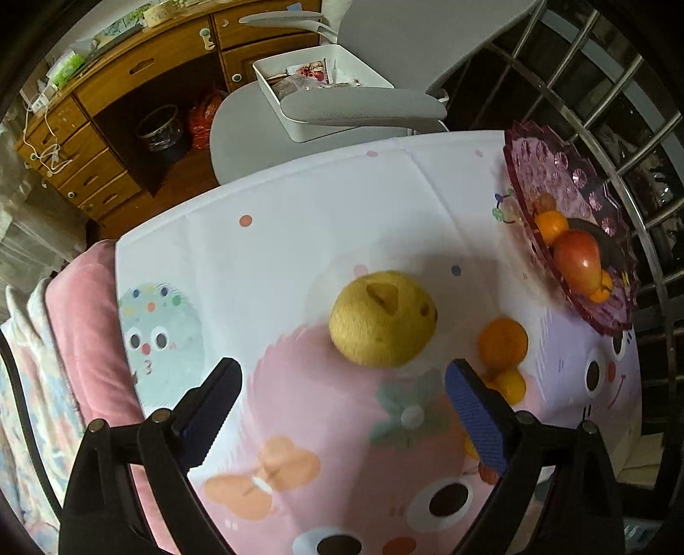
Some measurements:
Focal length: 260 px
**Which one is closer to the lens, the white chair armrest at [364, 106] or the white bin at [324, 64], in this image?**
the white chair armrest

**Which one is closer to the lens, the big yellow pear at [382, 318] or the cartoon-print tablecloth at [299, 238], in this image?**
the big yellow pear

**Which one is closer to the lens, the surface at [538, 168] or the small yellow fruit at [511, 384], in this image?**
the small yellow fruit at [511, 384]

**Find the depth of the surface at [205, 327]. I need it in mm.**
around 202 millimetres

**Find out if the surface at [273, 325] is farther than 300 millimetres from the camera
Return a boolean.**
false

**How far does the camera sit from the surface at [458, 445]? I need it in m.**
around 0.189 metres

